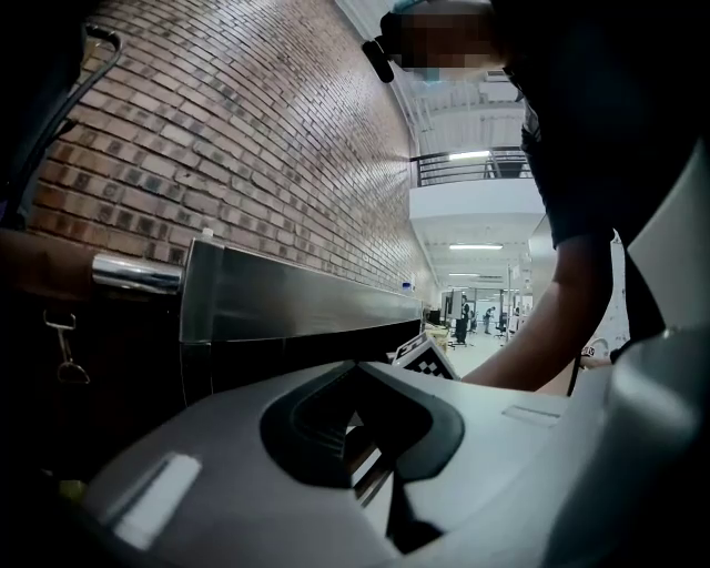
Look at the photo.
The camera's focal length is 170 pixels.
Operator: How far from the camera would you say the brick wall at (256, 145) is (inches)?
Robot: It's about 20.2in away.
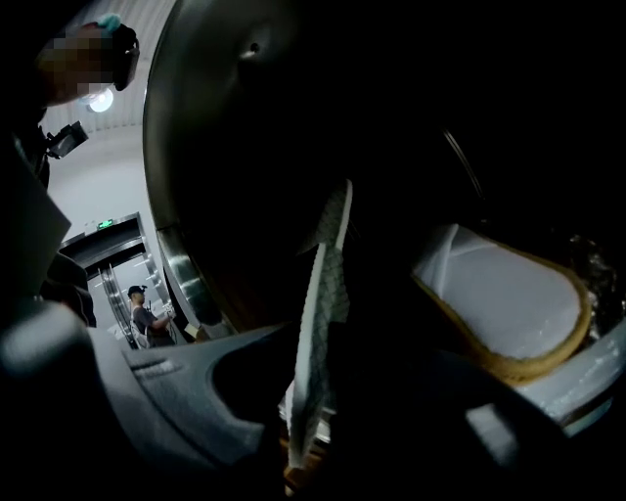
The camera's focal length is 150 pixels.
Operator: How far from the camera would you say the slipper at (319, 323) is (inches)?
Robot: It's about 3.4in away.
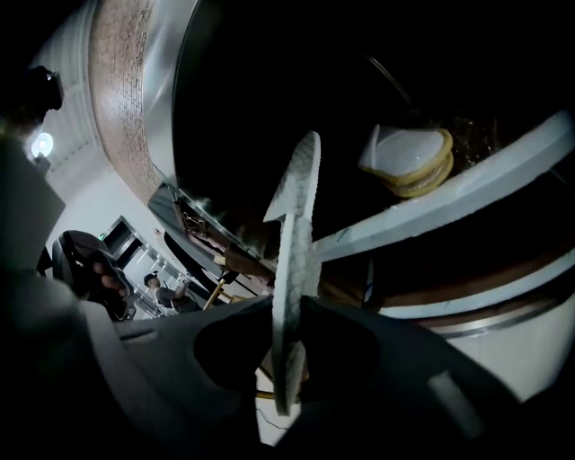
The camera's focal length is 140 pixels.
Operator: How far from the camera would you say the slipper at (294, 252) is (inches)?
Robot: It's about 3.8in away.
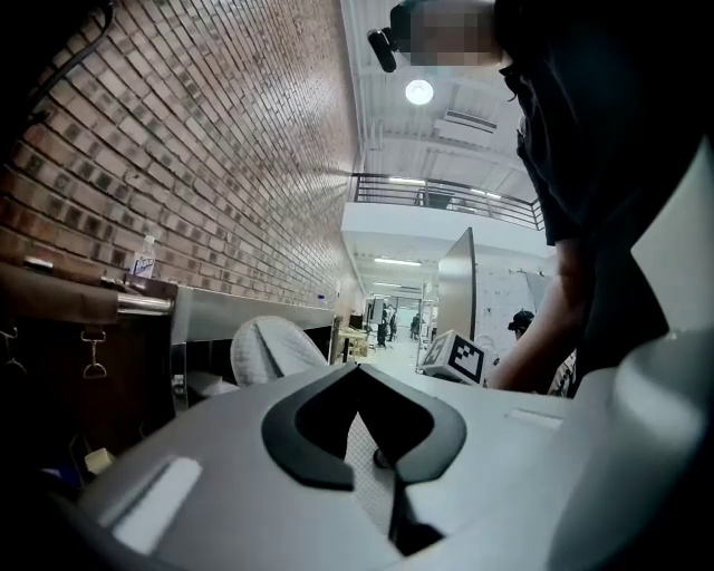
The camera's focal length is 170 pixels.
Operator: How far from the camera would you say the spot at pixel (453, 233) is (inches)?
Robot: It's about 104.4in away.
